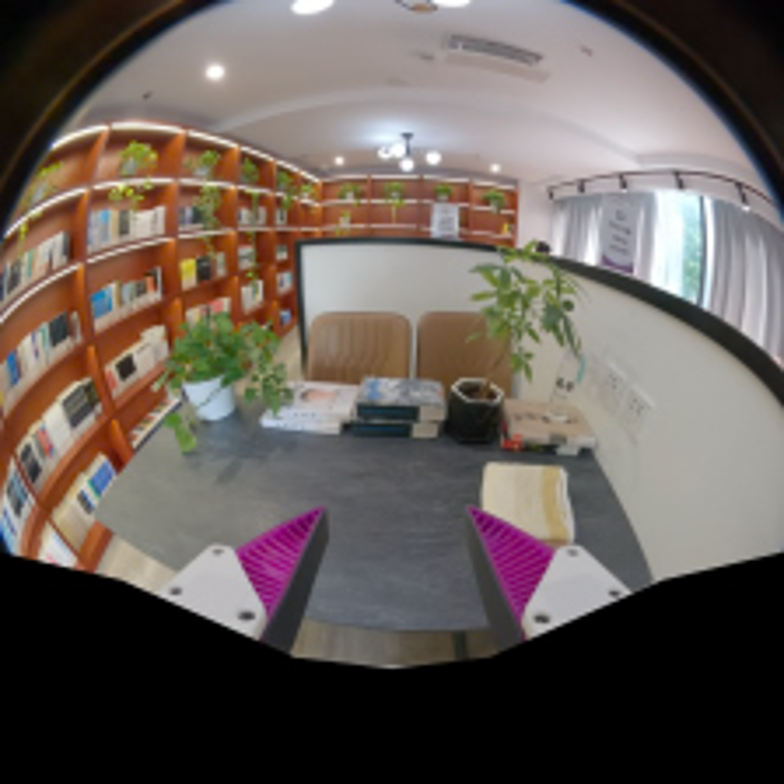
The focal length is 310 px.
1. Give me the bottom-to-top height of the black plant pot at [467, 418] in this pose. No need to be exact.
about 11 cm
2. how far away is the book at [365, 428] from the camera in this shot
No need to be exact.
about 72 cm
